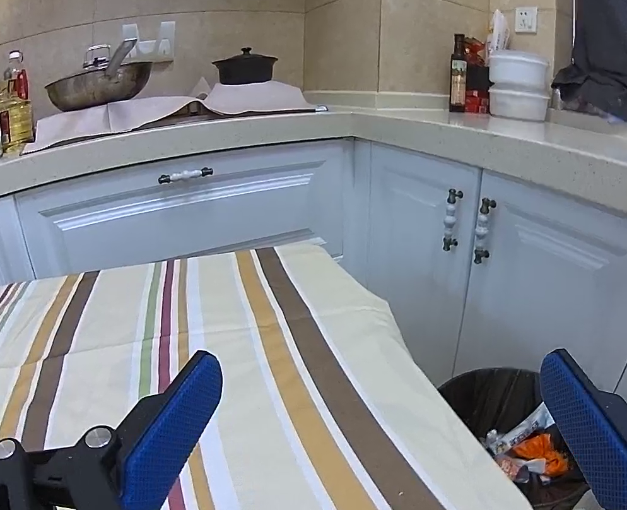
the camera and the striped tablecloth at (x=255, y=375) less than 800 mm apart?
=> Yes
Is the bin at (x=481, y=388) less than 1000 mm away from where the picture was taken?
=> Yes
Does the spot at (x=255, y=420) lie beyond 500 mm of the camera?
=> No
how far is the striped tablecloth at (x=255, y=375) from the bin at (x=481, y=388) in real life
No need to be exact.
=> Approximately 404 mm
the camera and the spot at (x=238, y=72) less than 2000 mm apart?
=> Yes
